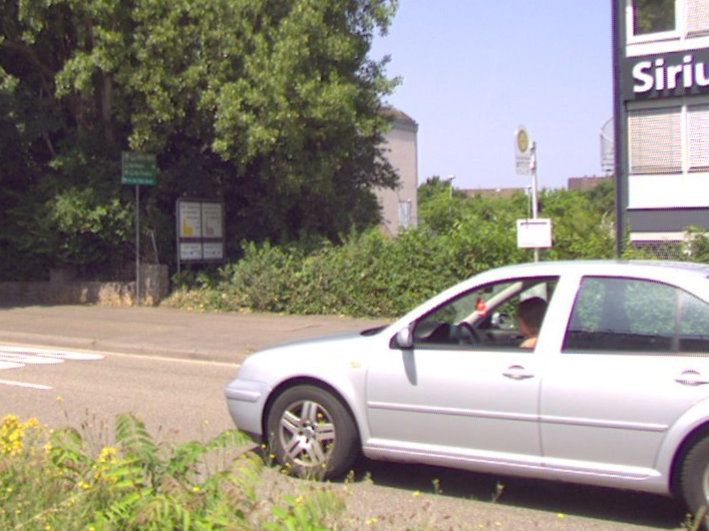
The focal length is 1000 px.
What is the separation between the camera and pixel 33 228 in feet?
71.1

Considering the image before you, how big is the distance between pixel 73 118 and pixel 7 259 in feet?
12.5

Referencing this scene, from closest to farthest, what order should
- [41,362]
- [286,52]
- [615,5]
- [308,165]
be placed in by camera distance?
[41,362], [286,52], [308,165], [615,5]

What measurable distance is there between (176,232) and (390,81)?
5.50 m

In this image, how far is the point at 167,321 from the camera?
18480 mm

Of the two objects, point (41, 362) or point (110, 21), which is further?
point (110, 21)

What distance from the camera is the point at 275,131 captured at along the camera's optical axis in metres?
18.8

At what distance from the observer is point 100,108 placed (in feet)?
74.7

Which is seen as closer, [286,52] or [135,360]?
[135,360]

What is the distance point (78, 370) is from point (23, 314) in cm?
843

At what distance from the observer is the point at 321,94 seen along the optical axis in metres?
19.8

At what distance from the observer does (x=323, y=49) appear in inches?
805

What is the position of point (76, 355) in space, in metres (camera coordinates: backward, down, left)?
(-14.32, 1.30, 4.09)

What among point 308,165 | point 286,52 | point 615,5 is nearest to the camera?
point 286,52

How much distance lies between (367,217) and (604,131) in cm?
1578

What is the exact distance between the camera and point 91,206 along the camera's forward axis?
69.7ft

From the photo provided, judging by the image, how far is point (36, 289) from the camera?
22727mm

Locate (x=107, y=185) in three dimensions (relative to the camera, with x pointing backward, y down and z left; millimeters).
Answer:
(-21476, -1686, 5433)

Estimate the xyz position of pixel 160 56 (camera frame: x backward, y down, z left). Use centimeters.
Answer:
(-1972, -410, 391)

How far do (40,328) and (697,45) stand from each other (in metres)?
19.4

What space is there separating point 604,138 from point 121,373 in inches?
992

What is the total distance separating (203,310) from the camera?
1991cm
